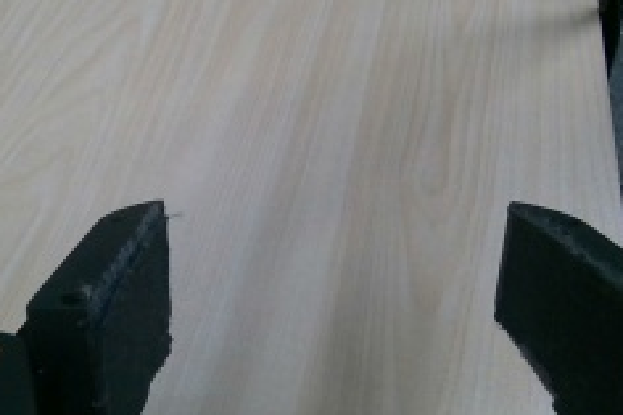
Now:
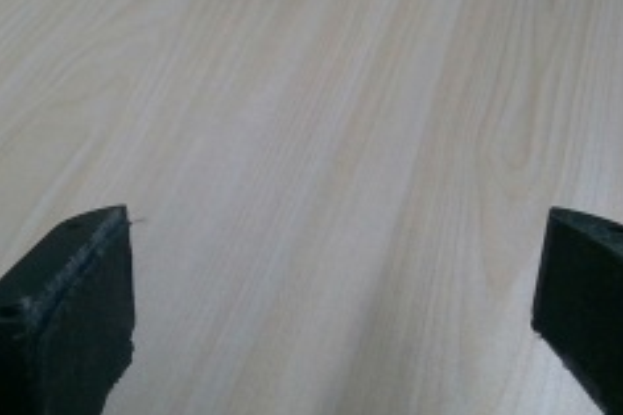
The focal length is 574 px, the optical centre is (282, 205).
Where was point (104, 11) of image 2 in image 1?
[45, 86]
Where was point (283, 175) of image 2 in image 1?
[224, 227]
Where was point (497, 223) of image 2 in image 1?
[421, 248]
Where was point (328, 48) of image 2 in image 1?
[257, 99]
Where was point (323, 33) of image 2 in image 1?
[251, 84]
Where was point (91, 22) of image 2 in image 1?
[33, 98]
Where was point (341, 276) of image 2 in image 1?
[283, 316]
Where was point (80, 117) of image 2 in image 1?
[30, 192]
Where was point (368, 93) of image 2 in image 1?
[296, 139]
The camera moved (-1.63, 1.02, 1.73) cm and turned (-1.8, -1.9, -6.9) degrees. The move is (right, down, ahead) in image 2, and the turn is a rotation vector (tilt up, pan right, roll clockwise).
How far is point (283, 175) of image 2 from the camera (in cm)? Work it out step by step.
Same point in image 1: (224, 227)
Lens distortion: small
With the camera's turn undone = (224, 227) rotated by (1.8, 1.9, 6.9) degrees = (242, 203)
Parallax in x = 242 - 283 = -41 px
Pixels from centre = 242 - 282 = -40 px
Depth = (focal length * move right - pixels from centre * move ahead) / parallax = (574 * (-1.63) - (-40) * 1.73) / (-41) = (-935.62 - (-69.2)) / (-41) = -866.42 / (-41) = 21.1 cm
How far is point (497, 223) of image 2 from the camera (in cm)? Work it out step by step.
Same point in image 1: (421, 248)
Lens distortion: small
With the camera's turn undone = (421, 248) rotated by (1.8, 1.9, 6.9) degrees = (436, 248)
Parallax in x = 436 - 497 = -61 px
Pixels from centre = 436 - 282 = 154 px
Depth = (focal length * move right - pixels from centre * move ahead) / parallax = (574 * (-1.63) - 154 * 1.73) / (-61) = (-935.62 - 266.42) / (-61) = -1202.04 / (-61) = 19.7 cm
